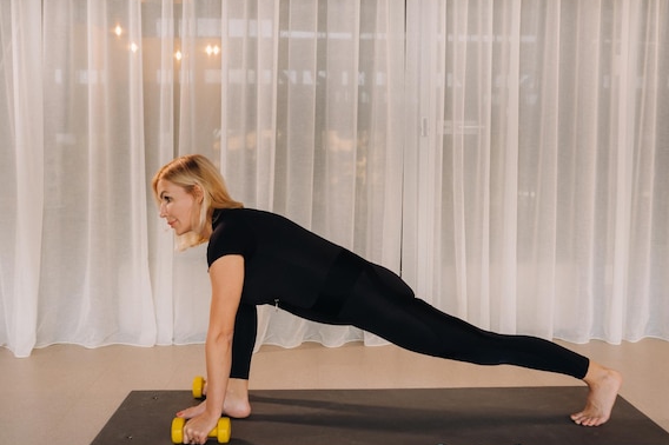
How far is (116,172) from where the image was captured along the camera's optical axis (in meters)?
3.73

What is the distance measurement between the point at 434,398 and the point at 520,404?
1.04ft

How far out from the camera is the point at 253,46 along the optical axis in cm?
373

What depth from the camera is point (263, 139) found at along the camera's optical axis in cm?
372

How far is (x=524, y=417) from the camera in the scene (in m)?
2.78

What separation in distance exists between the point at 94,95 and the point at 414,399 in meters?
2.00

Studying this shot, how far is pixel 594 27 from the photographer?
3.85 m

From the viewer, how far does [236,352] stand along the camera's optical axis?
2.74 metres

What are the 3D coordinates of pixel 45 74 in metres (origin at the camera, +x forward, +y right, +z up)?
(3.67, -1.33, 0.68)

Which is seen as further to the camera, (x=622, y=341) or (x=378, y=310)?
(x=622, y=341)

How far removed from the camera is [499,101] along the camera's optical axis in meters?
3.86

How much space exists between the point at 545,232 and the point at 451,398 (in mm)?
1267

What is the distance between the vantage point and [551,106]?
3853 mm

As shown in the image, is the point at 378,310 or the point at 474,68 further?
the point at 474,68

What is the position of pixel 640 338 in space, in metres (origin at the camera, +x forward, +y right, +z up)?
(3.98, 1.54, -0.58)

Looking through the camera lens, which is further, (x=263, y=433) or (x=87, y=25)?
(x=87, y=25)

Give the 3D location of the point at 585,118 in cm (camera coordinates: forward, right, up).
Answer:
(388, 123, 51)

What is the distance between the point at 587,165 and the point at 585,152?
0.21 feet

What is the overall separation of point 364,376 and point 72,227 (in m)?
1.55

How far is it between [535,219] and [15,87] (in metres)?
2.52

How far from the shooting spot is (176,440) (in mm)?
2484
